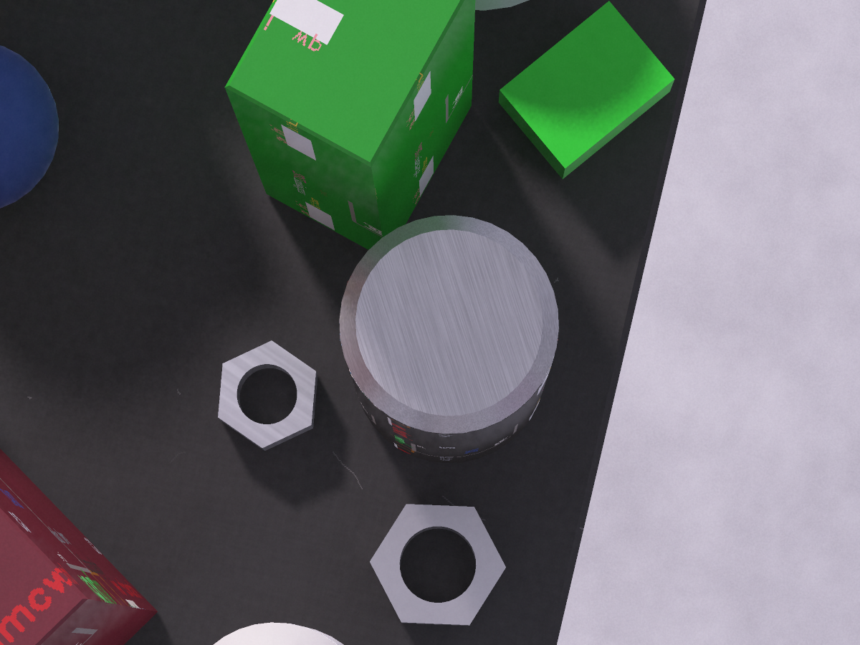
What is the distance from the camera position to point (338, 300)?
3.277ft

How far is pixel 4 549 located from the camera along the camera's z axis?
2.623 feet

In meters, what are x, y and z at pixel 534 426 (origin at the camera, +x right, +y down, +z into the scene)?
(0.029, 0.029, 0.995)

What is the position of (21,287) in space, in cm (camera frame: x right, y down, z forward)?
(-11.4, -1.0, 100.0)

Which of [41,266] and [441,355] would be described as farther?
[41,266]

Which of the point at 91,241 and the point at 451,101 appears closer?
the point at 451,101

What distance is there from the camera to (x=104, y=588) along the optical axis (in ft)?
2.882

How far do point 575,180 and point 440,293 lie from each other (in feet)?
0.480

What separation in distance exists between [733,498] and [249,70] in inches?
32.63

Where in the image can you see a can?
(448, 337)

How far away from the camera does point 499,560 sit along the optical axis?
3.198ft

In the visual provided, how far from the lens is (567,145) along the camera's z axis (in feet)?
3.217

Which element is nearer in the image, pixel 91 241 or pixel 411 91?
pixel 411 91

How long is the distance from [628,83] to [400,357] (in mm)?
153

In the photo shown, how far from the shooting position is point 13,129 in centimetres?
96.1

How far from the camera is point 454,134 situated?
0.997 metres

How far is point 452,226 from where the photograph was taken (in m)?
0.866

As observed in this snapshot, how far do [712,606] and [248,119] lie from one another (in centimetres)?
79.6
